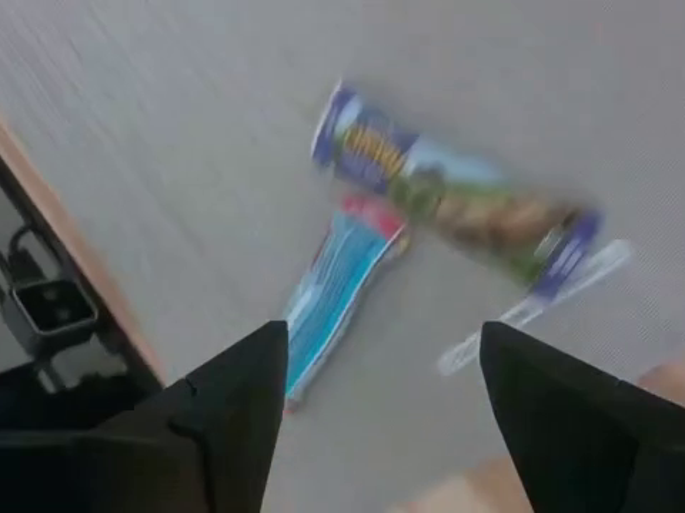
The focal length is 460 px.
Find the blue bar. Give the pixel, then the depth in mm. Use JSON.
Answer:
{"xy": [338, 291], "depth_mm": 242}

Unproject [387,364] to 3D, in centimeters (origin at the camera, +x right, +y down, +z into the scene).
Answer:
(2.4, 5.9, 25.2)

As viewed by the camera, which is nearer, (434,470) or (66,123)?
(434,470)

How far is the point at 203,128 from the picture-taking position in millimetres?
289

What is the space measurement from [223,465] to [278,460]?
0.247 metres

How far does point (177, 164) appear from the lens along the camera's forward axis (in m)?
0.302

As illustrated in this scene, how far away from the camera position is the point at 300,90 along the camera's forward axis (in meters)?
0.257

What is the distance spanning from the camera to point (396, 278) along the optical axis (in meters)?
0.245

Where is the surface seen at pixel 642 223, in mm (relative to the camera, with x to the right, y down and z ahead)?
(127, -14, 196)

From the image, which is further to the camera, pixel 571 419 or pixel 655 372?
pixel 655 372

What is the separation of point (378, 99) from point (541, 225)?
0.102 meters

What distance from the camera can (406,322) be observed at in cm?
24.5

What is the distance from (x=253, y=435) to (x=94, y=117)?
0.328 metres

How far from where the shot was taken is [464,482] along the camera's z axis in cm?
24.1

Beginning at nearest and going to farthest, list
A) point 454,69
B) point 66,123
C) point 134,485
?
point 134,485 → point 454,69 → point 66,123

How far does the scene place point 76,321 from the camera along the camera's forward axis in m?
0.319

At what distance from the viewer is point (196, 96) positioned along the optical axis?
0.290m
